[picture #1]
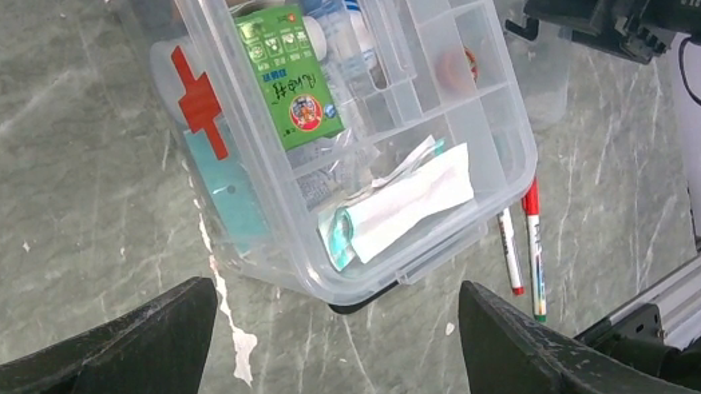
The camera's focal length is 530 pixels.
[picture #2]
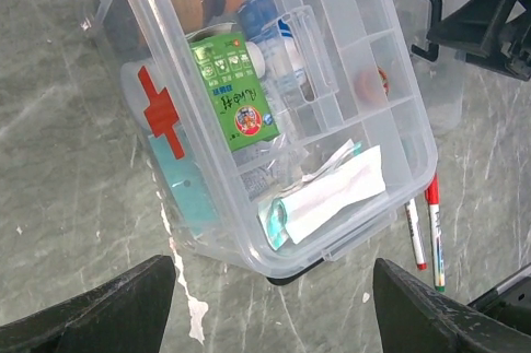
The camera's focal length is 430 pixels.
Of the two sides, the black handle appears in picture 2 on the right.
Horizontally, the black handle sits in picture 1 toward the right.
